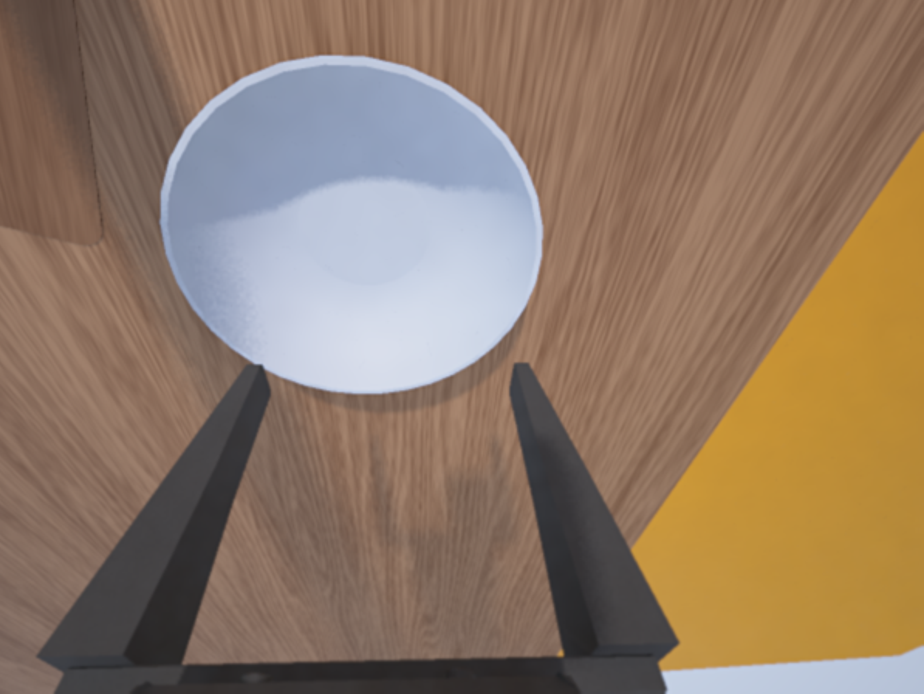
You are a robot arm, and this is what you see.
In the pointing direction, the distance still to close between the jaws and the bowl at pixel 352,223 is 12.8 centimetres.
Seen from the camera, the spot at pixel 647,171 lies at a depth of 24.7 centimetres.
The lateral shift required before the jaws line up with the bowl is 2.9 centimetres left.
